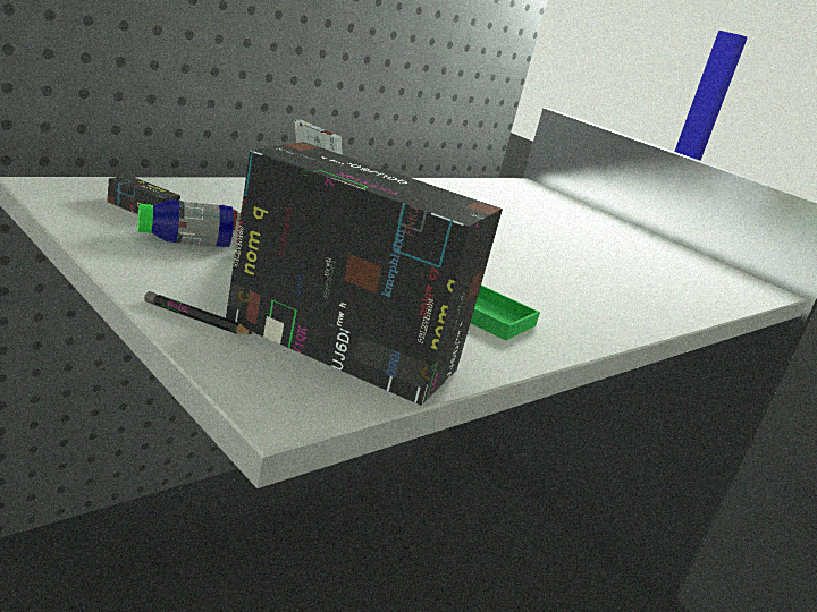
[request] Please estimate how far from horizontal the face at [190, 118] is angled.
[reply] approx. 90 deg
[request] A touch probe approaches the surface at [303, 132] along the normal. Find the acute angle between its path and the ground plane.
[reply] approx. 17 deg
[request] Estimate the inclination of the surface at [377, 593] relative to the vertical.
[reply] approx. 90 deg
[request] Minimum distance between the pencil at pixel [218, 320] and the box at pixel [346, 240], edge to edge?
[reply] approx. 0.7 cm
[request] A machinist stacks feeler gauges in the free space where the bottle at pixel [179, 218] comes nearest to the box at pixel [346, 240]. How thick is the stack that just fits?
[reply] approx. 10.9 cm
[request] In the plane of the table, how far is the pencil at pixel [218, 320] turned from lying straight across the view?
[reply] approx. 17 deg
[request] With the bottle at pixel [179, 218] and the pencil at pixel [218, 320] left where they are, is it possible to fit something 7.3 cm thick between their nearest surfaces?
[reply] yes
